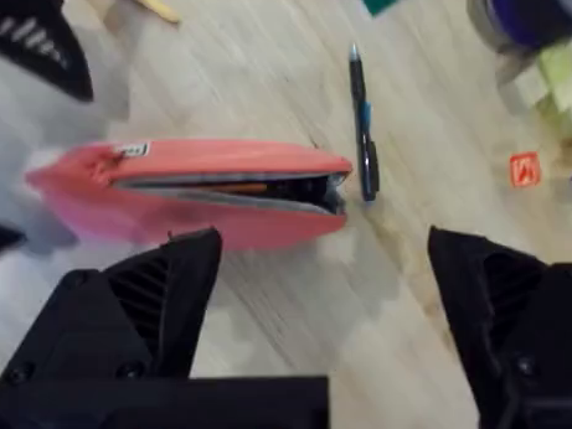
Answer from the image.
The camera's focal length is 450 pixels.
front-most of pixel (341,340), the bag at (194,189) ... bag at (194,189)
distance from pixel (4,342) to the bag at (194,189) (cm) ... 22.0
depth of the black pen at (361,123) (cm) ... 40.9
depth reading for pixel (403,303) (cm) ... 43.2
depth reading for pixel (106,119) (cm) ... 38.6
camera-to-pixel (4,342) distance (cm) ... 38.7
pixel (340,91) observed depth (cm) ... 41.0
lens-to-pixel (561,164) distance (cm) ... 44.2
